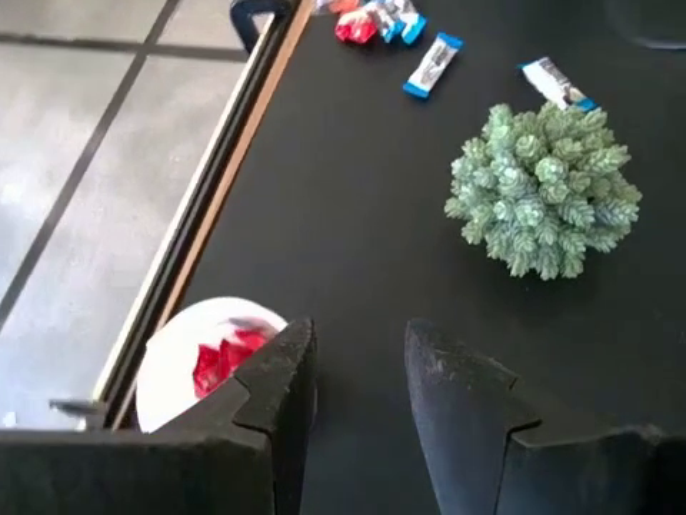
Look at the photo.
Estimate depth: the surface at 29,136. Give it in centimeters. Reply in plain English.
From where the picture was taken, the surface at 29,136 is about 207.4 cm away.
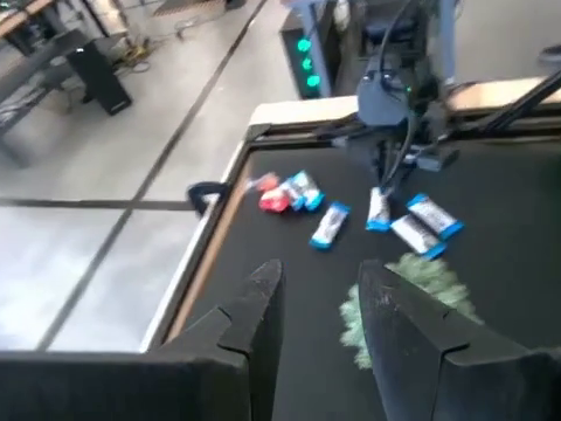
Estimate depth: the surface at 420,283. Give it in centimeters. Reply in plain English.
From where the picture was taken, the surface at 420,283 is about 42.1 cm away.
